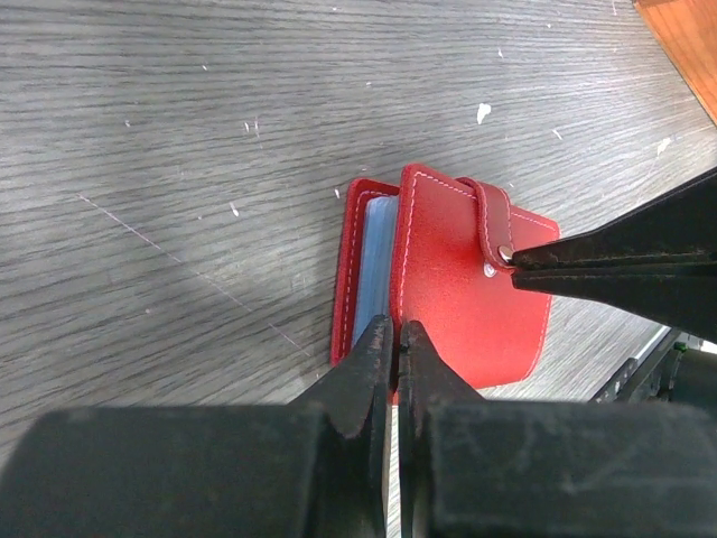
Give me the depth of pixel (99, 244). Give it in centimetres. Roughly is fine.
11 cm.
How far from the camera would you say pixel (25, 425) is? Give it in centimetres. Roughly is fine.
11 cm.
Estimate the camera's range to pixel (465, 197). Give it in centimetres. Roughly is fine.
16 cm.
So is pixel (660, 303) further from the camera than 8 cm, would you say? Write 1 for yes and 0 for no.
1
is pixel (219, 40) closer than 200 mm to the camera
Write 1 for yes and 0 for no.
1
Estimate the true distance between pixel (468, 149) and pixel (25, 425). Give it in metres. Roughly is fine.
0.16 m.
